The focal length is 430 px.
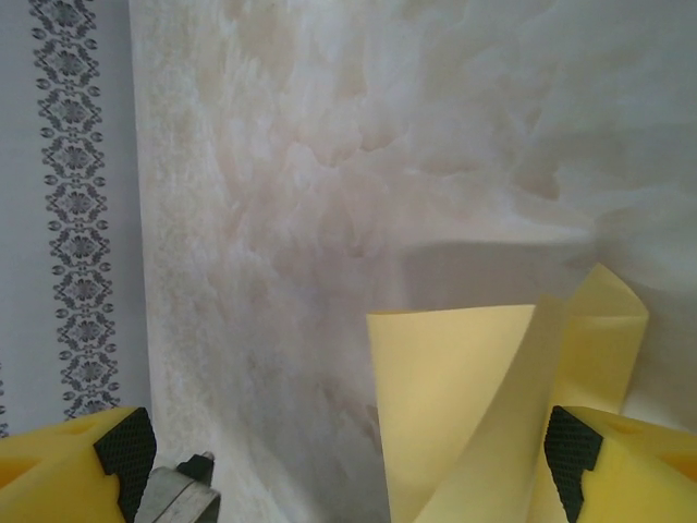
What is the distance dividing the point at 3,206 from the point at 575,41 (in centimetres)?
64.6

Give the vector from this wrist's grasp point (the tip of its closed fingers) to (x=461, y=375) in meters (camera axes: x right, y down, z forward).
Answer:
(0.033, -0.003, 0.033)

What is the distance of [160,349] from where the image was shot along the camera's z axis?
0.53 meters

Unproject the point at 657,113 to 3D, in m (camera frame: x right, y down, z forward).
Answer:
(0.067, -0.033, 0.092)

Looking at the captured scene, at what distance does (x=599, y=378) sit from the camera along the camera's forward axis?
105mm

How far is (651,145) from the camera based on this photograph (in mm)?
94

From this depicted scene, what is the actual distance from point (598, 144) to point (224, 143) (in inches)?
10.00

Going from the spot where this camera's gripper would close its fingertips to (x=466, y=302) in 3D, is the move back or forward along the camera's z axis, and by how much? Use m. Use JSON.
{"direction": "forward", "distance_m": 0.046}

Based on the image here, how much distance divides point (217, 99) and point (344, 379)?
22.5 cm

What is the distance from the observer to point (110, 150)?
0.59 m

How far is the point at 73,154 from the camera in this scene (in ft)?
1.85

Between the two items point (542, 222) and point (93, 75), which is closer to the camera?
point (542, 222)

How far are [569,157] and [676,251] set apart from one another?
0.03m

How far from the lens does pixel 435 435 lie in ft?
0.44

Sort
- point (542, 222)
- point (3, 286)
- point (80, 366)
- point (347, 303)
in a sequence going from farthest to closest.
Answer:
1. point (80, 366)
2. point (3, 286)
3. point (347, 303)
4. point (542, 222)

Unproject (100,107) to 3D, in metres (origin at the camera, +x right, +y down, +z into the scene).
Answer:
(-0.337, -0.216, 0.576)

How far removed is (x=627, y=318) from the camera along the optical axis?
0.318 ft

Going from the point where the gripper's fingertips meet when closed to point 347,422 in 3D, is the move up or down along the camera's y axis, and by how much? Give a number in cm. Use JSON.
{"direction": "down", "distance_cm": 3.8}

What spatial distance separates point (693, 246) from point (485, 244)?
0.05m

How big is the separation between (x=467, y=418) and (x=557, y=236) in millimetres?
58

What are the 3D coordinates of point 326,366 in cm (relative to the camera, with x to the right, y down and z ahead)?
(-1.1, 5.0, 21.2)

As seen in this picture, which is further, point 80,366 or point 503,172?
point 80,366

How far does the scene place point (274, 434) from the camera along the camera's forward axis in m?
0.27

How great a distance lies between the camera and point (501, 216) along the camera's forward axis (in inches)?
4.96

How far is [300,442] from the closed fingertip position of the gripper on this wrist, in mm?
164

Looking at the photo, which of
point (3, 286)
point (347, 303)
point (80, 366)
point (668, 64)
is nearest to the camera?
point (668, 64)
